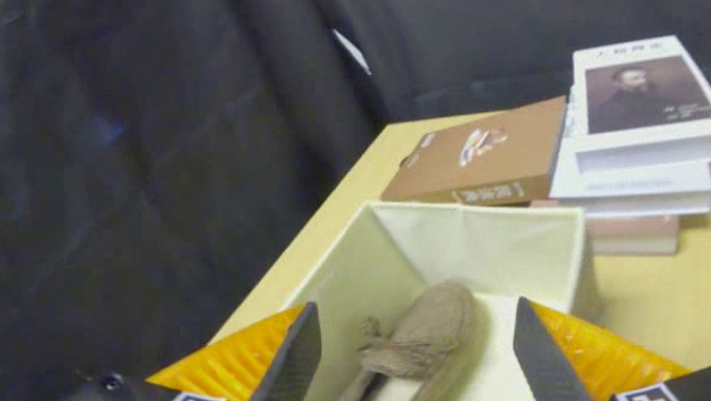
(1) distance the spot at (205,285) and the cream fabric storage box @ (483,238)
Report lengths in cm.
Solution: 63.2
(2) Estimate, in the real 3D scene, the distance from the spot at (248,29) to the brown book @ (483,161). Report lengths in cm.
Solution: 62.1
(3) Determine whether the spot at (169,265) or the cream fabric storage box @ (483,238) is closer to the camera.
Solution: cream fabric storage box @ (483,238)
(4) Estimate how far from the lens the brown book @ (483,161) is. Report lengths in cm.
Solution: 48.8
(5) How far is the spot at (324,114) from me, looking through this camera (cm)?
Solution: 91.1
(6) How much farther from the camera is the spot at (355,132) than the spot at (248,29) (cm)?
Solution: 18.7
